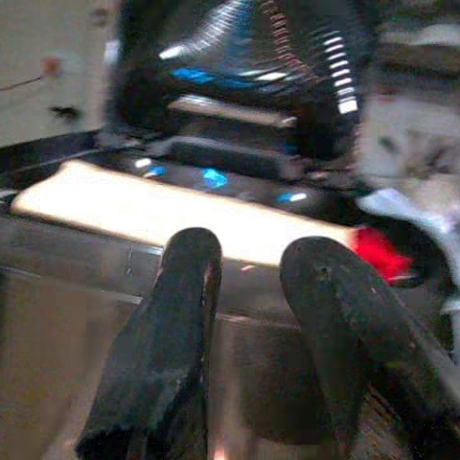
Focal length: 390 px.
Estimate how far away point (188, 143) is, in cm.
76.3
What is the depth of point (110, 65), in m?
0.76
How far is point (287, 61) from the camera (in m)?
0.71
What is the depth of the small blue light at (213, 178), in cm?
76.4
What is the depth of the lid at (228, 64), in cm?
74.0
